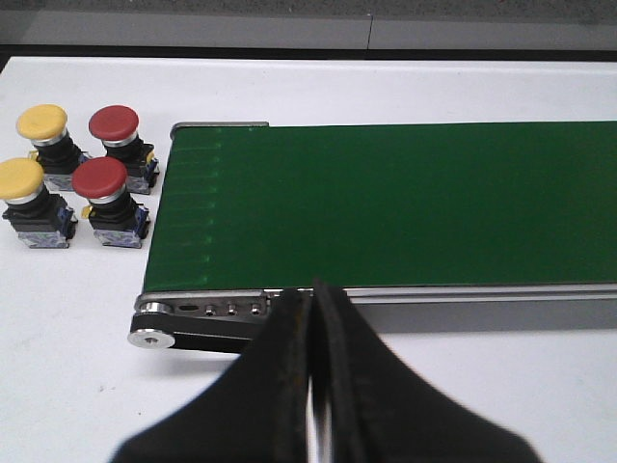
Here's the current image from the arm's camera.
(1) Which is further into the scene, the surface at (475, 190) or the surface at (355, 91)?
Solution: the surface at (355, 91)
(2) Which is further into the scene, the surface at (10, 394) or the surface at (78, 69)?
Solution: the surface at (78, 69)
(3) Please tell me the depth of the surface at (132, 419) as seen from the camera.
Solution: 317 mm
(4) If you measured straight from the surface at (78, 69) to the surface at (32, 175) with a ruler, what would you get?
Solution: 242 mm
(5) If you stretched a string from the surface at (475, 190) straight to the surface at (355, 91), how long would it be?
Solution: 223 mm
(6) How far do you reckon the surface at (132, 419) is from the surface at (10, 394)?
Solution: 88 mm
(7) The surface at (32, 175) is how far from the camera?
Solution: 344 mm
